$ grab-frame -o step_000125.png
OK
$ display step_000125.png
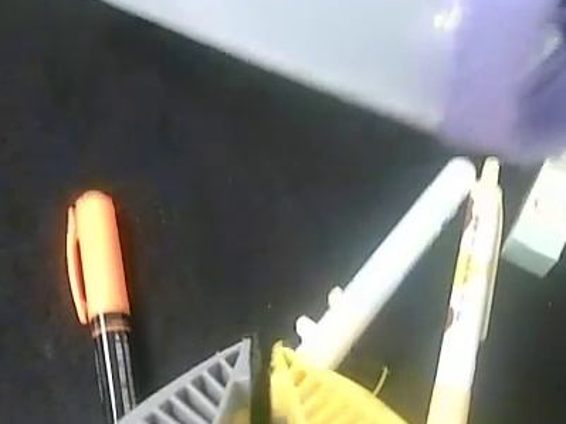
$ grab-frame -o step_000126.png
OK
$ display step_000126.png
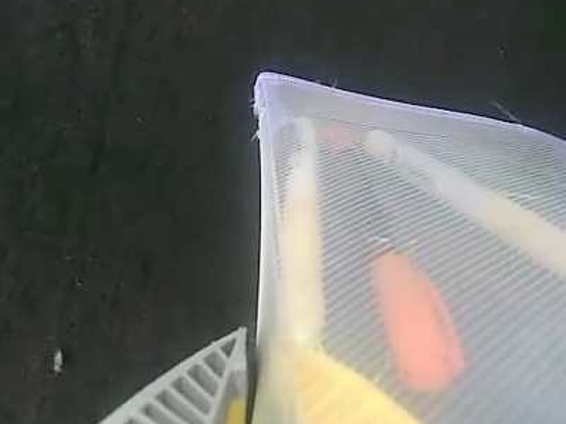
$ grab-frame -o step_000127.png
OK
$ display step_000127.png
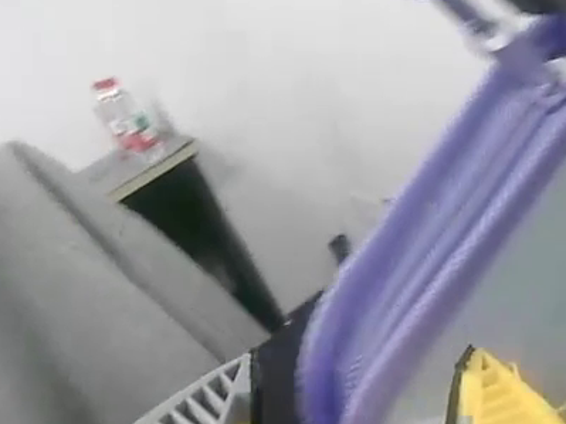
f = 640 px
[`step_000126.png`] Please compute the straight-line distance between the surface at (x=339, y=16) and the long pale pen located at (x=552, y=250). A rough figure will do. 117 mm
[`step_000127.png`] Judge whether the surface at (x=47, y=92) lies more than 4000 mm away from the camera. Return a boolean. false
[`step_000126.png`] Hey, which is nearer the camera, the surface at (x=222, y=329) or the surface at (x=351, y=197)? the surface at (x=351, y=197)
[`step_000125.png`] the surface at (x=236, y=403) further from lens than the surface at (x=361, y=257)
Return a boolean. false
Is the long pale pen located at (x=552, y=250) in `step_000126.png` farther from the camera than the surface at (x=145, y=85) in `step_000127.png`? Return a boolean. false
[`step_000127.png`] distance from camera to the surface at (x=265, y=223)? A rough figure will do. 1707 mm
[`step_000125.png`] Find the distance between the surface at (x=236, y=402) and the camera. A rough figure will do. 114 mm
